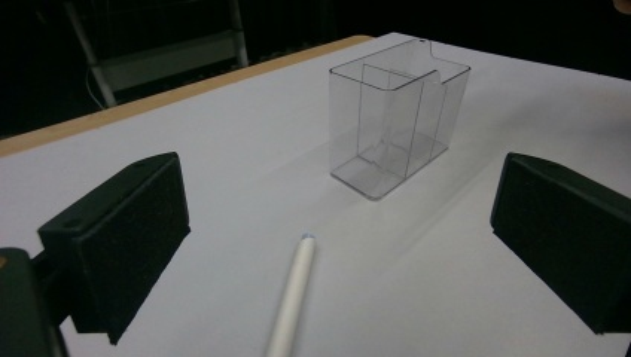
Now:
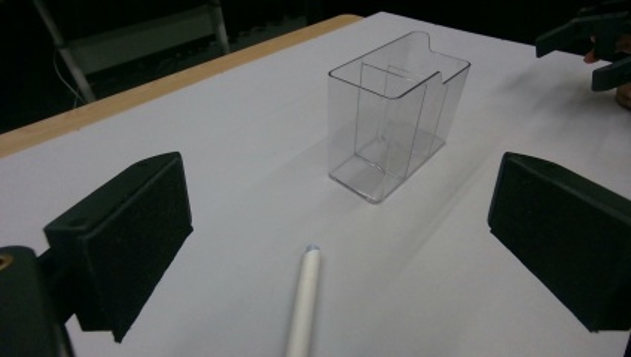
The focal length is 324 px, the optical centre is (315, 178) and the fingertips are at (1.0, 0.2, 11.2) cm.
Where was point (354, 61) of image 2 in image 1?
[356, 61]
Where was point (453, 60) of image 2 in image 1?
[454, 65]
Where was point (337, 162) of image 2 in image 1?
[338, 162]
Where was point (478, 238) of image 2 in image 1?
[477, 237]
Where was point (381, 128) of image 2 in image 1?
[383, 132]
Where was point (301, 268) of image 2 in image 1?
[294, 257]
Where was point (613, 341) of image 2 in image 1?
[617, 343]
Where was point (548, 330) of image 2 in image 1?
[547, 329]
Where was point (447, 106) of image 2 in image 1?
[447, 108]
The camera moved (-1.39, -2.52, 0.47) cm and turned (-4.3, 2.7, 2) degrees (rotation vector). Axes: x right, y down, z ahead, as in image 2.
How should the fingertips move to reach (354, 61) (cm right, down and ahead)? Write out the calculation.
Match in image 1: (356, 61)
Lens distortion: small
Without the rotation = (356, 61) rotated by (4.3, -2.7, -2) degrees = (337, 32)
Shift in y = 32 − 61 = -29 px
Pixels from centre = 32 − 178 = -146 px
Depth = (focal length × move down − pixels from centre × move ahead) / shift = (324 × (-2.52) − (-146) × 0.47) / (-29) = (-816.48 − (-68.62)) / (-29) = -747.86 / (-29) = 25.8 cm
Right of the camera = (x − centre x) × depth / focal length = (354 − 315) × 25.8 / 324 = 3.1 cm
Down from the camera = (y − centre y) × depth / focal length = (61 − 178) × 25.8 / 324 = -9.3 cm
From the fingertips = (right, down, depth) − fingertips = (3.1, -9.3, 25.8) − (1.0, 0.2, 11.2) = (2.1, -9.5, 14.6) cm
Between the fingers? no
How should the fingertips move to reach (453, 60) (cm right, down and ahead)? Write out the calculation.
Match in image 1: (454, 65)
Lens distortion: small
Without the rotation = (454, 65) rotated by (4.3, -2.7, -2) degrees = (436, 35)
Shift in y = 35 − 60 = -25 px
Pixels from centre = 35 − 178 = -143 px
Depth = (focal length × move down − pixels from centre × move ahead) / shift = (324 × (-2.52) − (-143) × 0.47) / (-25) = (-816.48 − (-67.21)) / (-25) = -749.27 / (-25) = 30.0 cm
Right of the camera ≈ 12.8 cm
Down from the camera ≈ -11.1 cm
From the fingertips = (right, down, depth) − fingertips = (12.8, -11.1, 30.0) − (1.0, 0.2, 11.2) = (11.8, -11.3, 18.8) cm
Between the fingers? no
